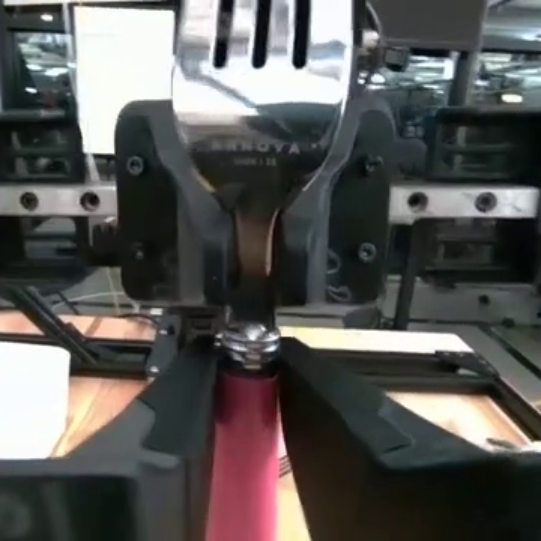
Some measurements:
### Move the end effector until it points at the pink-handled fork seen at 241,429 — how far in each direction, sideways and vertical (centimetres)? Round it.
0 cm left and 1 cm down

